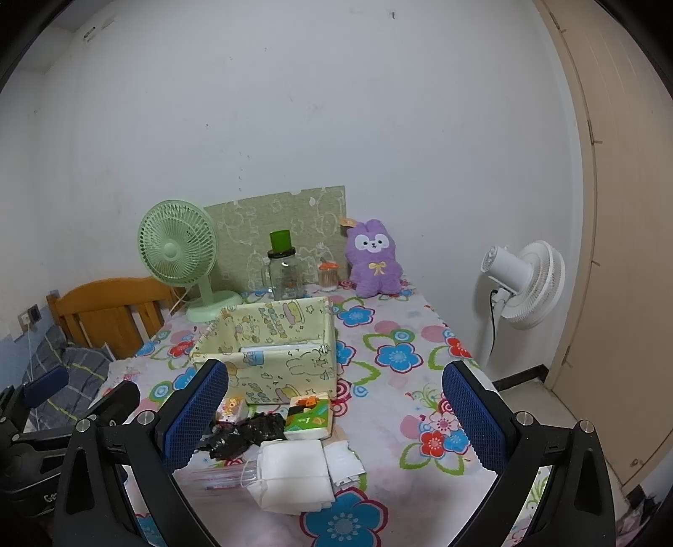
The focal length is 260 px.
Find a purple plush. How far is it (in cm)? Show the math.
Location: (370, 245)
Edges: (350, 263), (394, 254)
Apparent size = sqrt((394 - 350)^2 + (263 - 254)^2) = 45 px
Physical size ≈ 11.9 cm
Depth = focal length * physical size / apparent size = 260 * 11.9 / 45 = 68.8 cm
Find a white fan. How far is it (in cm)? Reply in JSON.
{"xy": [531, 278], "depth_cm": 59.6}
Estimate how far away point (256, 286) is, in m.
0.783
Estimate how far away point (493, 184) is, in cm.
69.7
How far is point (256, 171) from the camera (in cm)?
65.9
